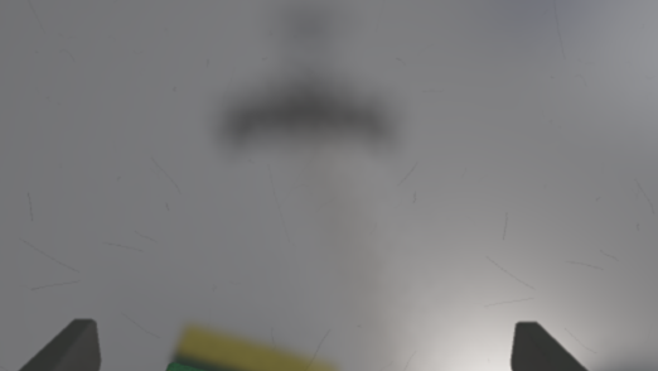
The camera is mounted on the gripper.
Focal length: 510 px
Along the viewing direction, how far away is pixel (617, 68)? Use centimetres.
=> 21.2
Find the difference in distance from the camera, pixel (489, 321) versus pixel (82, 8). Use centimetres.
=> 4.9
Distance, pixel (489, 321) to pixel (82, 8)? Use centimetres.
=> 22.4
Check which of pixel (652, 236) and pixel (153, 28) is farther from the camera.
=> pixel (652, 236)
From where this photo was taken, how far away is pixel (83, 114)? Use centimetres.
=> 20.9
